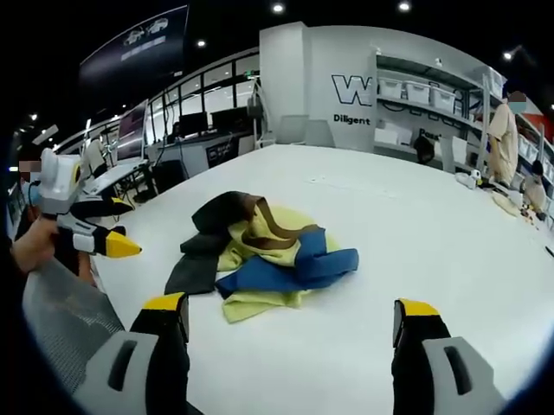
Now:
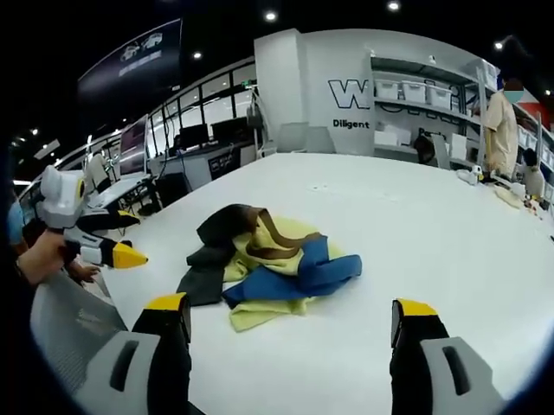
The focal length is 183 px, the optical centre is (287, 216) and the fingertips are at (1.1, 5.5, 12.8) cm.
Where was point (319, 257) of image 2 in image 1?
[317, 249]
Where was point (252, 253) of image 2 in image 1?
[248, 242]
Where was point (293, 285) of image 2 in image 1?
[289, 277]
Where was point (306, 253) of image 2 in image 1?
[304, 245]
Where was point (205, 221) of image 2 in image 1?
[201, 208]
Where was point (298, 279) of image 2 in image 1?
[295, 271]
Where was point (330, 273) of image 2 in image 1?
[327, 266]
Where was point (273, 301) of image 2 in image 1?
[268, 292]
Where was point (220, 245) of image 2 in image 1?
[215, 232]
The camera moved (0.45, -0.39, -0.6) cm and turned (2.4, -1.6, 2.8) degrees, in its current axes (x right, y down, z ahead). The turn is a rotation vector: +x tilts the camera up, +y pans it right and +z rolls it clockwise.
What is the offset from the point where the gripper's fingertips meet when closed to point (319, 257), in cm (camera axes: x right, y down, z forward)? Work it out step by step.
In image 1: (317, 249)
Lens distortion: small
Without the rotation = (317, 249) rotated by (-2.4, 1.6, -2.8) degrees = (324, 256)
Disparity in x = 324 - 319 = 5 px, too small to triangulate
Estimated depth ≈ 20.7 cm
Right of the camera ≈ 3.8 cm
Down from the camera ≈ 4.8 cm
Offset = (right, down, depth) - fingertips = (3.8, 4.8, 20.7) - (1.1, 5.5, 12.8) = (2.7, -0.7, 7.9) cm
Would closing now pinch that exact spot? no
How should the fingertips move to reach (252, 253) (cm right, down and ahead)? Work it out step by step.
In image 1: (248, 242)
Lens distortion: small
Without the rotation = (248, 242) rotated by (-2.4, 1.6, -2.8) degrees = (255, 251)
Disparity in x = 255 - 252 = 3 px, too small to triangulate
Estimated depth ≈ 25.6 cm
Right of the camera ≈ -5.1 cm
Down from the camera ≈ 5.4 cm
Offset = (right, down, depth) - fingertips = (-5.1, 5.4, 25.6) - (1.1, 5.5, 12.8) = (-6.2, -0.1, 12.8) cm
Would closing now pinch that exact spot? no
